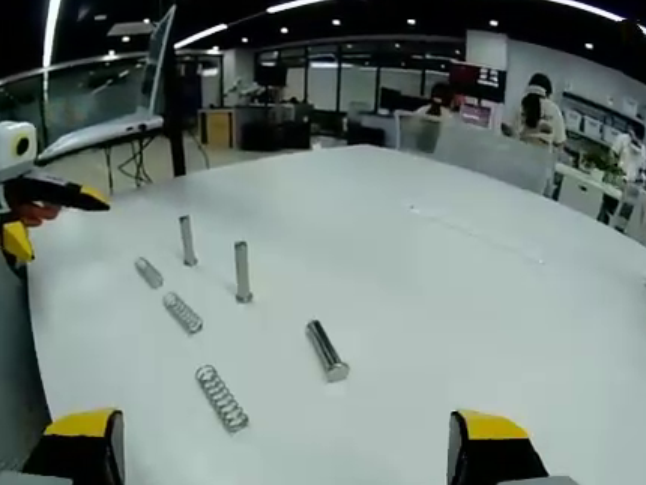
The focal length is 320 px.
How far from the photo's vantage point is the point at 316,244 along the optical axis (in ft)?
1.369

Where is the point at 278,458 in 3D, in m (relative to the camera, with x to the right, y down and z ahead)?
(-0.022, 0.124, 0.153)

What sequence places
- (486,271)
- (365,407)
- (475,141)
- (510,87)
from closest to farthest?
1. (365,407)
2. (486,271)
3. (475,141)
4. (510,87)

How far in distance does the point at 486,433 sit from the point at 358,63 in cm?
564.6

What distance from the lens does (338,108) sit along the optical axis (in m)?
5.100

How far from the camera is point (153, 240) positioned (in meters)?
0.402

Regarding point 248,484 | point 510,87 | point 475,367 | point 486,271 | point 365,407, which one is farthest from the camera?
point 510,87

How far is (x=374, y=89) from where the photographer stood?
4746 mm

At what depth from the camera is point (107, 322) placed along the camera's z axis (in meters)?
0.243

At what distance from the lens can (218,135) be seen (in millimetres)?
4530

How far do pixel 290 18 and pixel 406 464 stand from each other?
636.3 centimetres

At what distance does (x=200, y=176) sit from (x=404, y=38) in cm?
501.7

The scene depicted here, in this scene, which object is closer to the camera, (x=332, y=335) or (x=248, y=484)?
(x=248, y=484)

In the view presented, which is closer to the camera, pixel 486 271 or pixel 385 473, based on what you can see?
pixel 385 473

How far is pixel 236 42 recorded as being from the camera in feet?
16.808

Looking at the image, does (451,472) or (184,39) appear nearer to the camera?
(451,472)

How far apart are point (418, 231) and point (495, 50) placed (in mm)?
4622

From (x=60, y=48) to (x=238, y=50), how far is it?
3.323 metres

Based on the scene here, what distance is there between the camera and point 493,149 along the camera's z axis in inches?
40.46

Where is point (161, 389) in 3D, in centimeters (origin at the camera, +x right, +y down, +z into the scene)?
(-11.3, 10.3, 18.7)

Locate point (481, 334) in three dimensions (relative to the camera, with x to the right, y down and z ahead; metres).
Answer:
(0.154, 0.081, 0.269)

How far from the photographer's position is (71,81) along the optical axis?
367.1cm

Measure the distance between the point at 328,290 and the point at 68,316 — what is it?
0.899 ft
